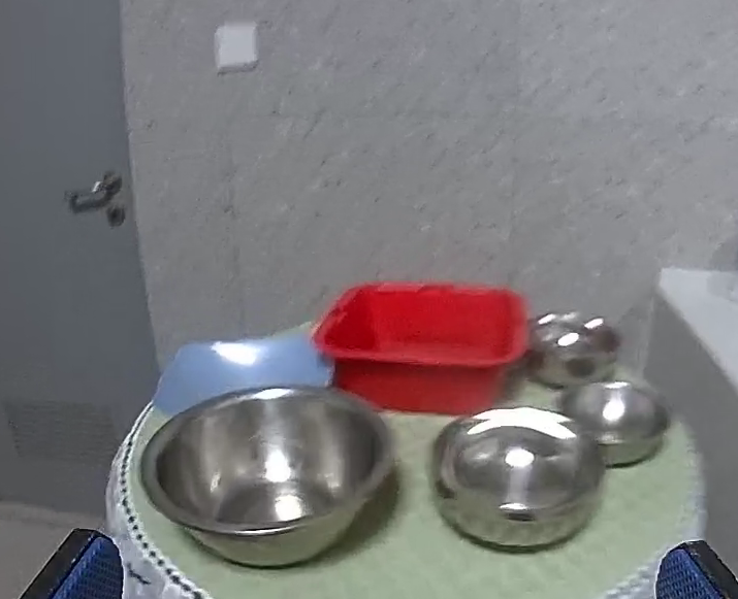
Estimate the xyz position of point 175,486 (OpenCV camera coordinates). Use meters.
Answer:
(-0.220, 0.209, 0.710)

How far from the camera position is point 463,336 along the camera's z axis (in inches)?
45.38

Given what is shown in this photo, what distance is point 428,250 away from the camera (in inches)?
60.09

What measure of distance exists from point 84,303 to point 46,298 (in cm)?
11.0

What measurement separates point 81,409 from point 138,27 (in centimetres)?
103.4

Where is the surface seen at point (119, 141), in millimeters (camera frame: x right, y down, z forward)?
(-583, -372, 1448)

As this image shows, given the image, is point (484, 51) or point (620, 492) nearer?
point (620, 492)

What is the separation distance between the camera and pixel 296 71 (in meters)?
1.372

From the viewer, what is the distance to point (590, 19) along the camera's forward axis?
1.331 metres

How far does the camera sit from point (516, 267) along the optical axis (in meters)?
1.547

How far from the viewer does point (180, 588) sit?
23.36 inches

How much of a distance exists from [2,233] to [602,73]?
1.512m

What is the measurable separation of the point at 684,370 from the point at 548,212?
0.477m

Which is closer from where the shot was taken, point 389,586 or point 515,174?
point 389,586

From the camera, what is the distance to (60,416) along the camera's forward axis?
68.18 inches

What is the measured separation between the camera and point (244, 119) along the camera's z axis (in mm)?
1405

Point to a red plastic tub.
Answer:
(422,344)

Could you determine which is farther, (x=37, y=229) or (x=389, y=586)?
(x=37, y=229)
